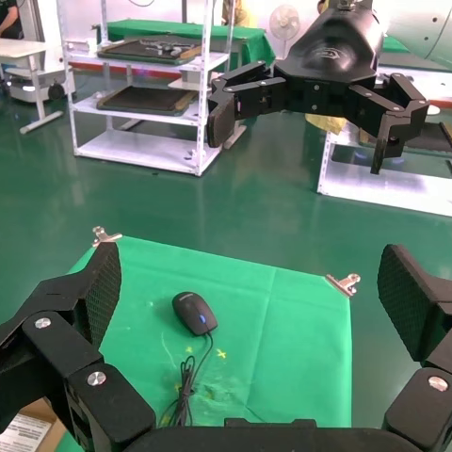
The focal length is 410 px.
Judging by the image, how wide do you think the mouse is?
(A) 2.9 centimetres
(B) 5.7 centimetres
(B) 5.7 centimetres
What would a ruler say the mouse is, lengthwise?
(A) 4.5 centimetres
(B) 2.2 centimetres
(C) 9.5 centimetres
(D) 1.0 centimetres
(C) 9.5 centimetres
